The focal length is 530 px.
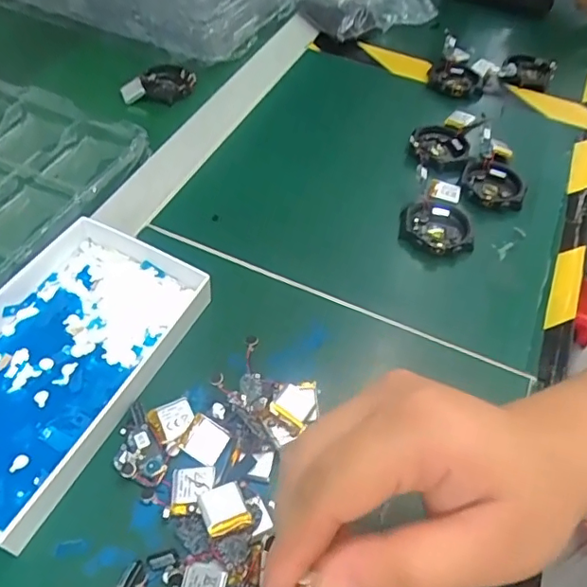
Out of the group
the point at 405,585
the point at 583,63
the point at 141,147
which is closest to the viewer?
the point at 405,585

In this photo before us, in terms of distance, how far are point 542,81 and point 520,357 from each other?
0.934 ft

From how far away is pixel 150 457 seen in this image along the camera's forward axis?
0.900ft

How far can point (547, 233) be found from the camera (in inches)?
16.34

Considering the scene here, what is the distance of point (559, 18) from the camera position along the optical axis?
25.92 inches

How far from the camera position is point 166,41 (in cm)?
52.8

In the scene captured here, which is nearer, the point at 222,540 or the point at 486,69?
the point at 222,540

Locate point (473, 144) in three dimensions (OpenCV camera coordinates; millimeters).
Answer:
(156, -129, 458)

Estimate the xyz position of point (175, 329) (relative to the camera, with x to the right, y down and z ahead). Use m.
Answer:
(-0.073, 0.023, 0.327)

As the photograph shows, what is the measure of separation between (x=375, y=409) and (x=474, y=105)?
1.486ft

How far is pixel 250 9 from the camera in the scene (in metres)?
0.540

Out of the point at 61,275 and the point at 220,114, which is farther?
the point at 220,114

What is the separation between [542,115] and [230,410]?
1.402ft

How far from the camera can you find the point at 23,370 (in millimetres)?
300

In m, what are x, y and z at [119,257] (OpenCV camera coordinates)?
(-0.115, -0.024, 0.350)

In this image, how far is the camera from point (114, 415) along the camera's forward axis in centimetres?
28.9

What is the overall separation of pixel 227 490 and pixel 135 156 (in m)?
0.277

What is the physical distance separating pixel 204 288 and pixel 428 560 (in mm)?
218

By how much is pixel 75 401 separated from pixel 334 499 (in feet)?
0.622

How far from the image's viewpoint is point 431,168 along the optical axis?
1.428 ft

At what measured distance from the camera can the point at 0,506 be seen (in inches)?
10.20

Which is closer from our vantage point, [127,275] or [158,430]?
[158,430]

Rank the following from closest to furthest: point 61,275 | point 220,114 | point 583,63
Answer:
point 61,275
point 583,63
point 220,114
